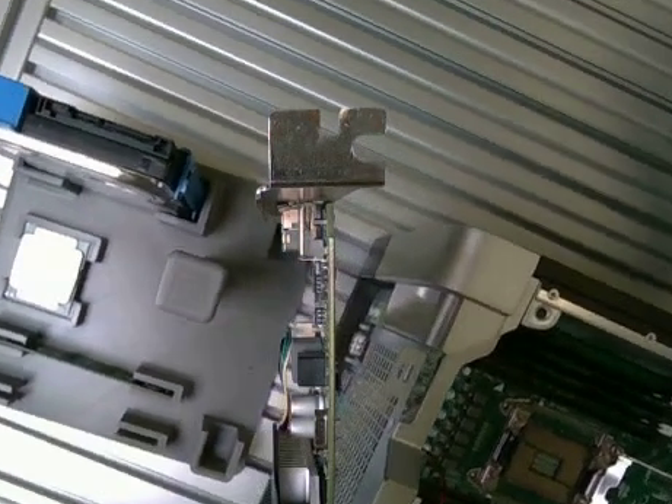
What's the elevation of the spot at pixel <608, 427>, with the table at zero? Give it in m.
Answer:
0.022
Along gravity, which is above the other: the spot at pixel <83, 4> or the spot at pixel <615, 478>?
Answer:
spot at pixel <615, 478>
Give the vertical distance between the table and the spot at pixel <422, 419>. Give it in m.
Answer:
0.156
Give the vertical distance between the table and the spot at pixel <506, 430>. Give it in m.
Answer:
0.024
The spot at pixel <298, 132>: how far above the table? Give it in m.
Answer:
0.291
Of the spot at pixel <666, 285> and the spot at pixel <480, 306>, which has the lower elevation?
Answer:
spot at pixel <666, 285>
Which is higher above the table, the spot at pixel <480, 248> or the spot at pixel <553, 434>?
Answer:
spot at pixel <480, 248>
